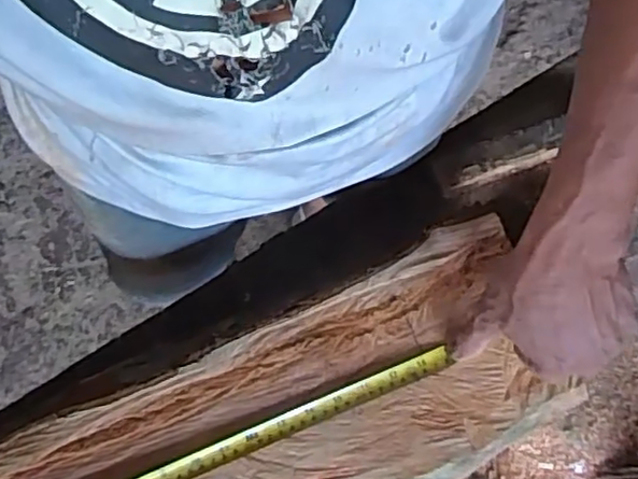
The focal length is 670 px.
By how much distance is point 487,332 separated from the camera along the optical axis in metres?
0.510

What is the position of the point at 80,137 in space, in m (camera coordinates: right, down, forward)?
(-0.163, -0.070, 0.446)

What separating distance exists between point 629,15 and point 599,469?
1038 millimetres

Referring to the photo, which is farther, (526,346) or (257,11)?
(526,346)

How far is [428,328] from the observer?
57.9 centimetres

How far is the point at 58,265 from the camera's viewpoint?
1.339 metres

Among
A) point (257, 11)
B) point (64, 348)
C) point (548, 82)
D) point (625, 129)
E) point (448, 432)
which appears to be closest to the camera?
point (257, 11)

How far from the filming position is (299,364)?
0.579 meters

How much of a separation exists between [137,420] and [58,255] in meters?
0.863

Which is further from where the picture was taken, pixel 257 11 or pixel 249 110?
pixel 249 110

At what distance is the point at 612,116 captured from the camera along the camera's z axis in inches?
15.34

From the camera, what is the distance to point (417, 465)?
1.810 feet

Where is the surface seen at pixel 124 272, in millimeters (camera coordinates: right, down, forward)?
(-220, 36, 754)

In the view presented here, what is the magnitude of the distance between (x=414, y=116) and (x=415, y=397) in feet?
0.799

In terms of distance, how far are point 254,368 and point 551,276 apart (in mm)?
259

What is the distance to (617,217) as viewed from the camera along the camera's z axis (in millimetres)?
421

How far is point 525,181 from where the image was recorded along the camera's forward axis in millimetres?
696

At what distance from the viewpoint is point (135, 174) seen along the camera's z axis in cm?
45.6

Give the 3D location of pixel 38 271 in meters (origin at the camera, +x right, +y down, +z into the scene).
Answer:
(-0.565, 0.062, 1.336)

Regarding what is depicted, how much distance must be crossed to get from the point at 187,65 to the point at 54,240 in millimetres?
1164

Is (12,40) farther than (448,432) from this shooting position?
No

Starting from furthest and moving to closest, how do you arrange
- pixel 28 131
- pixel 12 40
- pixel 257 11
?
1. pixel 28 131
2. pixel 257 11
3. pixel 12 40

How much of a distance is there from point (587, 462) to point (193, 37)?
1.171m
